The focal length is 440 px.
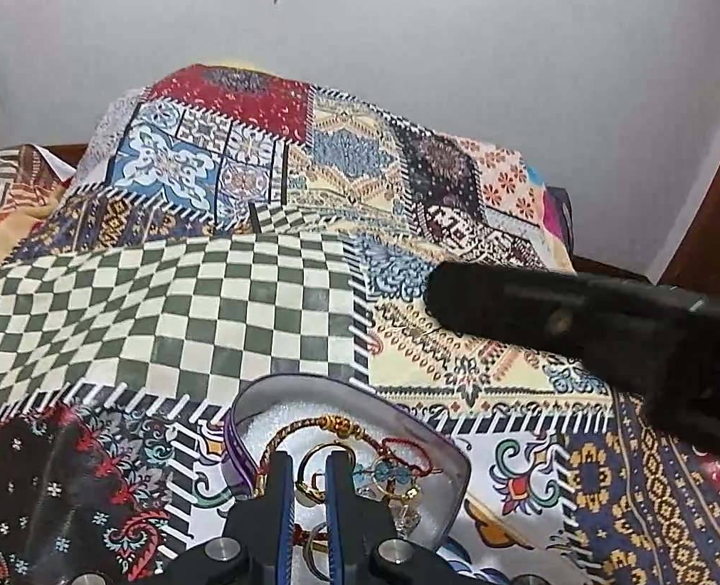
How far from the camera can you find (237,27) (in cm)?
112.7

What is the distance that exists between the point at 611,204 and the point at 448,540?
77.77 inches

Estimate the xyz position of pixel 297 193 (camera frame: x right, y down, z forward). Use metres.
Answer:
(-0.074, -0.123, 0.524)

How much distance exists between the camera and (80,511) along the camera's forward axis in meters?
0.134

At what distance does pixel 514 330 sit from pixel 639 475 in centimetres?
24.1

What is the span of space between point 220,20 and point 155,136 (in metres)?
0.932

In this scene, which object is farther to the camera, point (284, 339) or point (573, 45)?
point (573, 45)

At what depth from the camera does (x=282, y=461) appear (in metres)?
0.107

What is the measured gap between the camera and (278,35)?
117.2 centimetres

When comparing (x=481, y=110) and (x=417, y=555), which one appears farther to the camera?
(x=481, y=110)

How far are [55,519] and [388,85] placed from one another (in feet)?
4.748

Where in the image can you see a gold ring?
(314, 481)

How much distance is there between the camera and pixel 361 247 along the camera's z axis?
0.299 metres

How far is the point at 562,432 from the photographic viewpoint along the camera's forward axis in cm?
22.5

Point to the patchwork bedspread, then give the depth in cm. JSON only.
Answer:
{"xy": [168, 323], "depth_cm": 19.9}

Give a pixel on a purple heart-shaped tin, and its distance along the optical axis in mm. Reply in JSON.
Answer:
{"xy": [445, 458], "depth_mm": 170}

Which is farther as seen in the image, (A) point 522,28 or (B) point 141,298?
(A) point 522,28

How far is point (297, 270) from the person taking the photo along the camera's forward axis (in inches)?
9.85

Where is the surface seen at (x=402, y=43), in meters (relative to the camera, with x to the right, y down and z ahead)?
(0.153, -0.803, 1.241)

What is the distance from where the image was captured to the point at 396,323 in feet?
0.812
